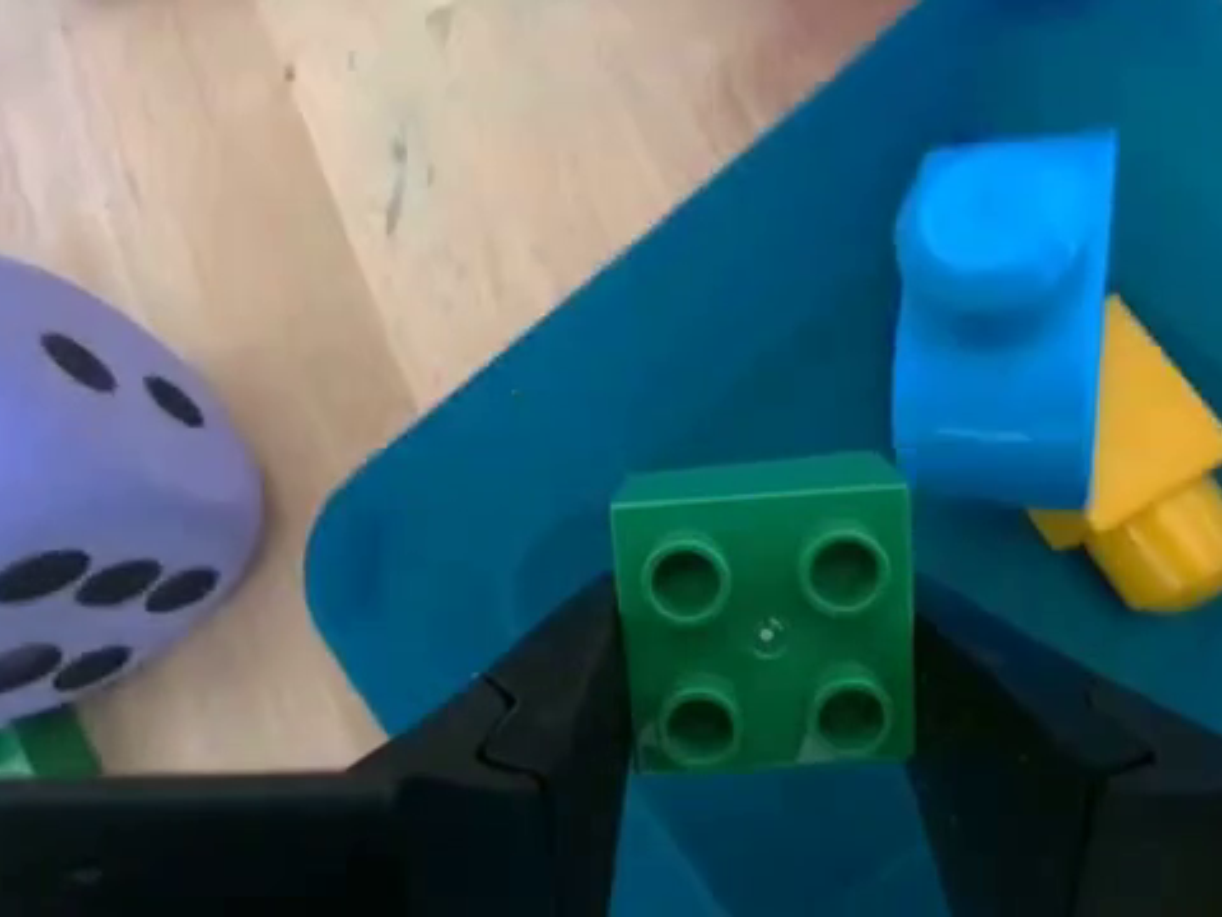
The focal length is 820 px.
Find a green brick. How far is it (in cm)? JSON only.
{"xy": [765, 582], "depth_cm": 8.9}
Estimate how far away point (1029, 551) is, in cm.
17.6
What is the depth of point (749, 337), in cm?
18.4
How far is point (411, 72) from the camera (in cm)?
24.4
